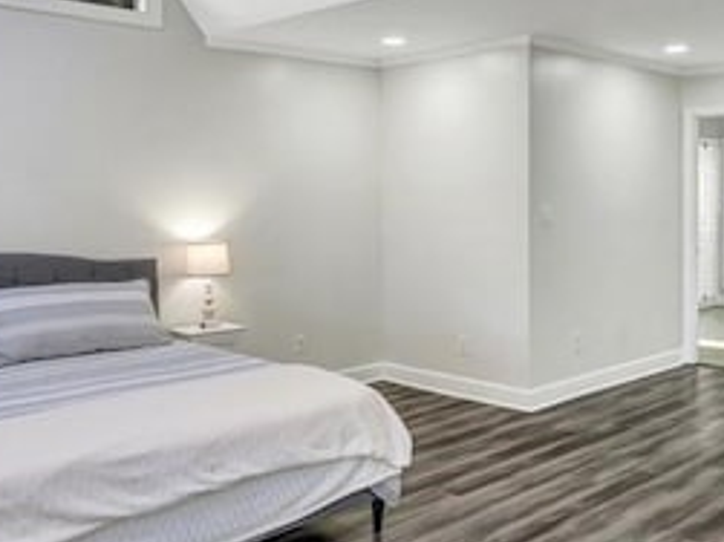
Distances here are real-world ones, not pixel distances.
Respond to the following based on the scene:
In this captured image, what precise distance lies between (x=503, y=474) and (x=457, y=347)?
172 cm

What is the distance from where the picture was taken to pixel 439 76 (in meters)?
5.94

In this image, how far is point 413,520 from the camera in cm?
383

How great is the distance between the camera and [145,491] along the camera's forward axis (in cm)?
295

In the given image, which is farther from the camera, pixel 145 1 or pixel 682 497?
pixel 145 1

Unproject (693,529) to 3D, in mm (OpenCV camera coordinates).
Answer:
(1450, 1108, 3582)

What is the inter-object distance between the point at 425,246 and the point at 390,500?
2.84m

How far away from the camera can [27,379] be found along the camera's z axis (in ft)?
13.0

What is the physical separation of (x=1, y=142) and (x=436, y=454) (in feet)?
9.69

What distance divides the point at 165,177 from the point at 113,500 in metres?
2.95

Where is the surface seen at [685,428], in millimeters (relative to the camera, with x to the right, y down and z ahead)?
(1993, 952, 5006)

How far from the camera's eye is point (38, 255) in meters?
4.94

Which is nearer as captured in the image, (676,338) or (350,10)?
(350,10)

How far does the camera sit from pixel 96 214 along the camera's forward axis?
5205 millimetres

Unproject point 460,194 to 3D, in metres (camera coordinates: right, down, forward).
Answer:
(0.72, -0.56, 5.86)

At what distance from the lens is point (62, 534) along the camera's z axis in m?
2.79

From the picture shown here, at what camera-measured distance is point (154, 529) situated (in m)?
3.04

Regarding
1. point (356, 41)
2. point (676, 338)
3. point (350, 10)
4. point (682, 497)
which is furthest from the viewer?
point (676, 338)

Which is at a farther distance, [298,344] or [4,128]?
[298,344]

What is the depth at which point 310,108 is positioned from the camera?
6123 millimetres

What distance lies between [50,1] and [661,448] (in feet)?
14.2

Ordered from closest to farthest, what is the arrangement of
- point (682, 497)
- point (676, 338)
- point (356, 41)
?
point (682, 497), point (356, 41), point (676, 338)

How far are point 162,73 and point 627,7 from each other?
292cm
